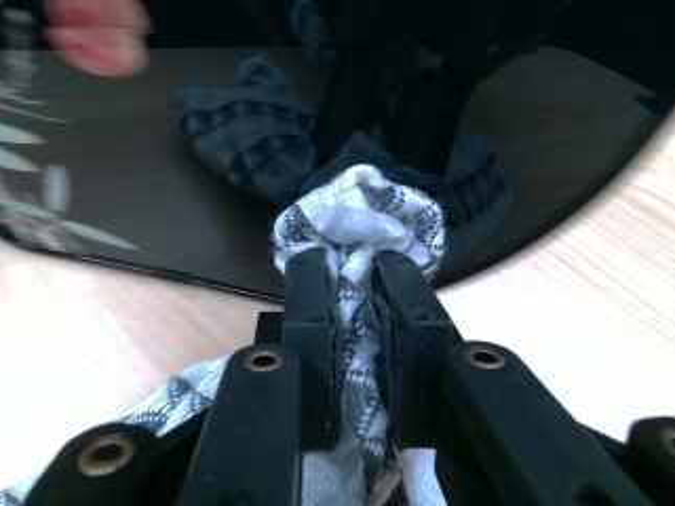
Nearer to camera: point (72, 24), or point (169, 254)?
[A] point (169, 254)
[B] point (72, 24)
[B] point (72, 24)
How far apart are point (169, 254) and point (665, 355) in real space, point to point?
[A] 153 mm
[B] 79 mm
[A] 153 mm
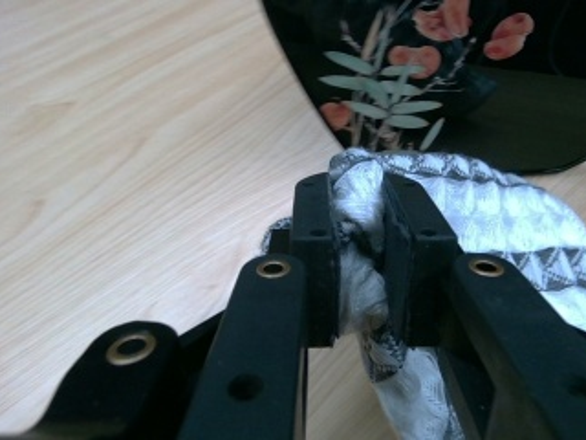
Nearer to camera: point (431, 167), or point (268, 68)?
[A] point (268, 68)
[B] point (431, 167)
[B] point (431, 167)
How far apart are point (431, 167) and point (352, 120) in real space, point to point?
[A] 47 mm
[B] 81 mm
[B] 81 mm
